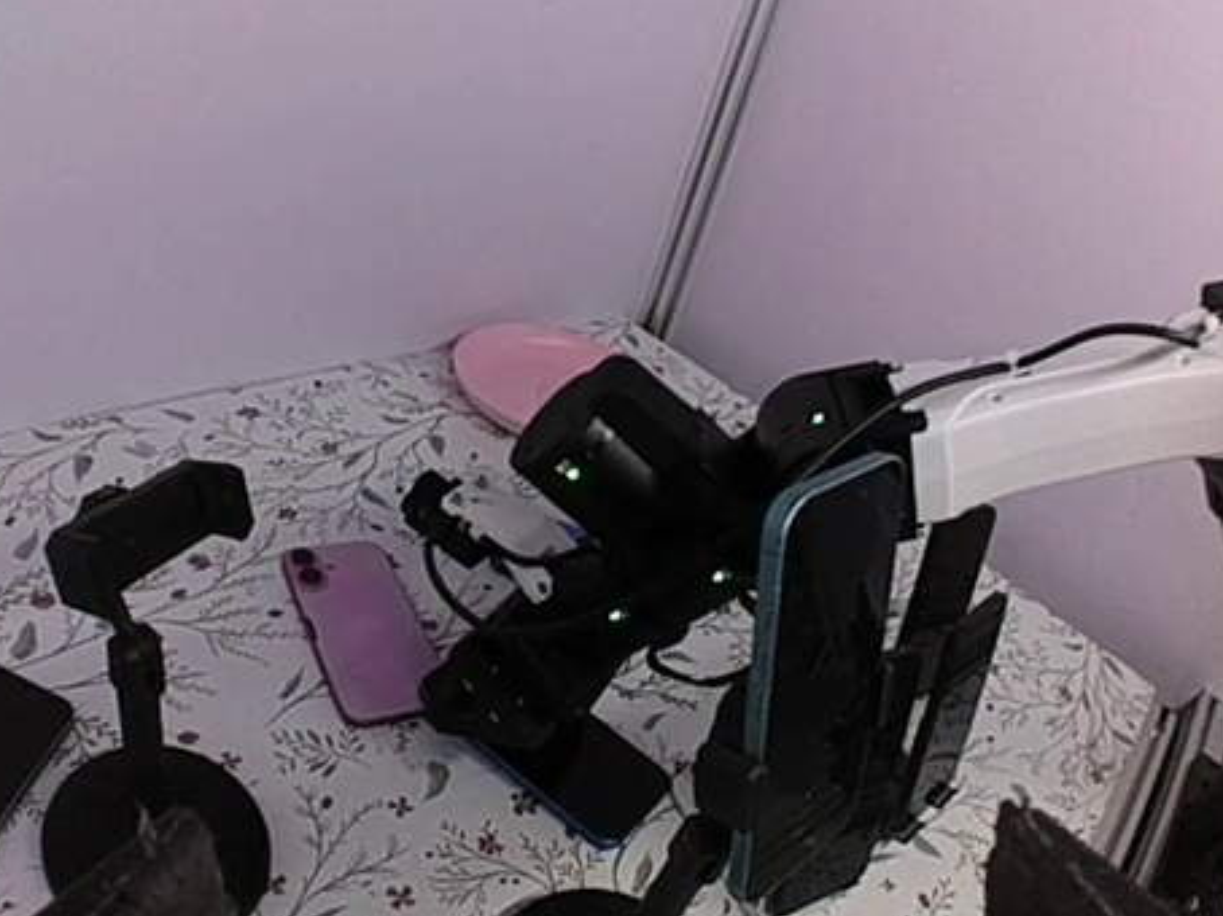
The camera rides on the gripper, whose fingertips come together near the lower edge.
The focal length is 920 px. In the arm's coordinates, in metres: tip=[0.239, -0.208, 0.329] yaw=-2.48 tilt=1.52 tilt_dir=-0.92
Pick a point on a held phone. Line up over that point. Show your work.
Held phone: pixel (610, 777)
Spot straight below the gripper: below the image
Offset right in the image ≈ 0.100 m
Offset up in the image ≈ 0.272 m
Image right, in the arm's axes = (cos(yaw), sin(yaw)) = (cos(-2.48), sin(-2.48)) = (-0.789, -0.614)
Image up, in the arm's axes = (-sin(yaw), cos(yaw)) = (0.614, -0.789)
Move = offset right · image right + offset up · image up = 0.100 · (-0.789, -0.614) + 0.272 · (0.614, -0.789) = (0.088, -0.276) m
New position = tip + move = (0.239, -0.208) + (0.088, -0.276) = (0.327, -0.484) m
Distance to move = √(0.088² + (-0.276)²) = 0.290 m
Lined up before moving (within 0.02 m)? 0.290 ≥ 0.02, so no
